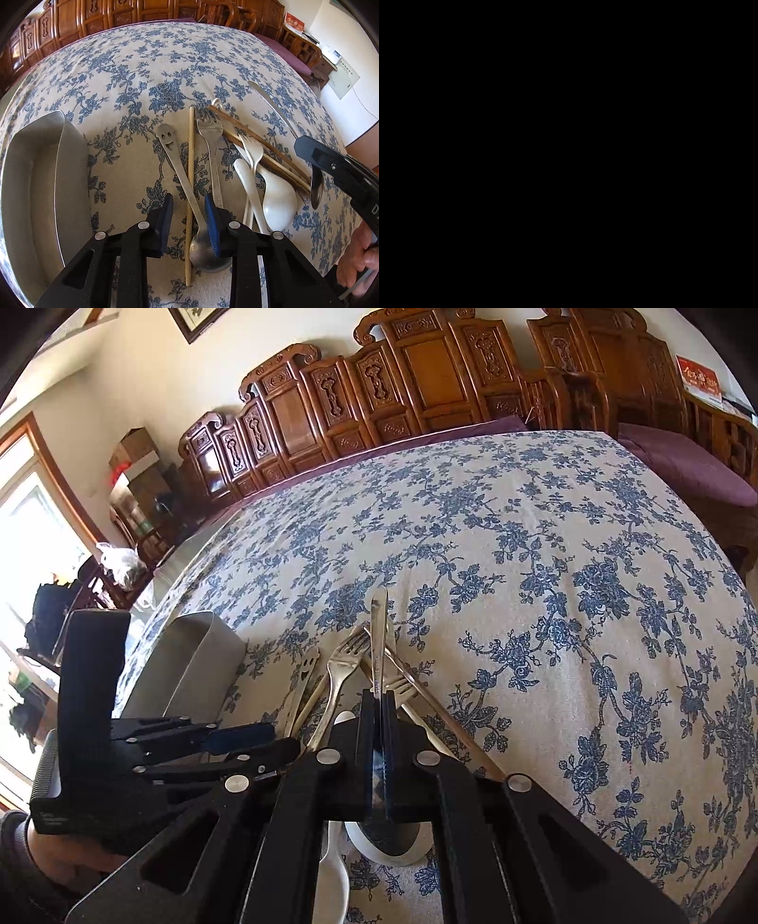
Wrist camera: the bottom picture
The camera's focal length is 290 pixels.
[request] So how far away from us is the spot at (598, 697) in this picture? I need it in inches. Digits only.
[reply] 5.3
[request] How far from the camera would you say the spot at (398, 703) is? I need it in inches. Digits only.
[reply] 6.8
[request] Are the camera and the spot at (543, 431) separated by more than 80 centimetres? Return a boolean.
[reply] False
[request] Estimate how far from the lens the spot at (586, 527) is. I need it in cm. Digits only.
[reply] 22.1
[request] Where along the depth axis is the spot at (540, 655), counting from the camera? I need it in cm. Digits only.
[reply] 17.1
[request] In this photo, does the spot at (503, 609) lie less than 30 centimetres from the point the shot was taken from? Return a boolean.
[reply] True
